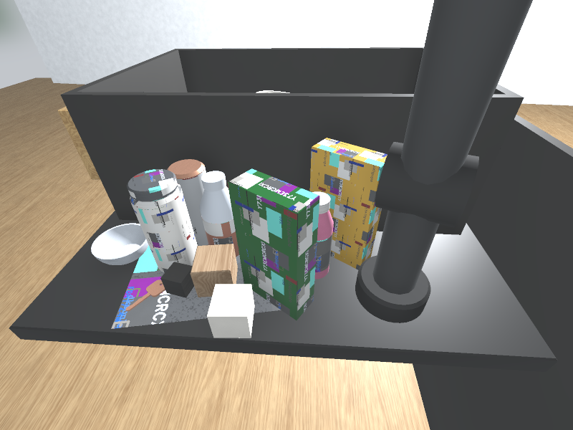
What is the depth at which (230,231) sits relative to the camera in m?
0.400

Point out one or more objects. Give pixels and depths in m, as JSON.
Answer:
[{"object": "bottle", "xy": [218, 211], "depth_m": 0.376}, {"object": "cube", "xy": [231, 311], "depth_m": 0.324}, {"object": "jar", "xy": [163, 217], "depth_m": 0.361}]

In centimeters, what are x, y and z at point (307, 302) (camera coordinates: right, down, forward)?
(2.7, 11.1, 36.9)

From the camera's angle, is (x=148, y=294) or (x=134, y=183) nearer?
(x=134, y=183)

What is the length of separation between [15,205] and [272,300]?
7.605 feet

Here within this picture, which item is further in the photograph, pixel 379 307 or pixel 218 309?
pixel 379 307

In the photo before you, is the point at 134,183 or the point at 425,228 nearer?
the point at 425,228

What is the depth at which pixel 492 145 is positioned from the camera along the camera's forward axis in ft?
1.272

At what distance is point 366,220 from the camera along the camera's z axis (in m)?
0.371

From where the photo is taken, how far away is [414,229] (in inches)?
11.39

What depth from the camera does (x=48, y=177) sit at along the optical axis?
7.139 feet

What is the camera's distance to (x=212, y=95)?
382mm

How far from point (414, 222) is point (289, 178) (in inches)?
8.37

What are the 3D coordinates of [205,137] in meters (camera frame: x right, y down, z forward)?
(-0.117, -0.112, 0.419)

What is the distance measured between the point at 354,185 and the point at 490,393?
591 millimetres

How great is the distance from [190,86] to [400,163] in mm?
667

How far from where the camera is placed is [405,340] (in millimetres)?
340

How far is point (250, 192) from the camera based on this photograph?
0.290 meters
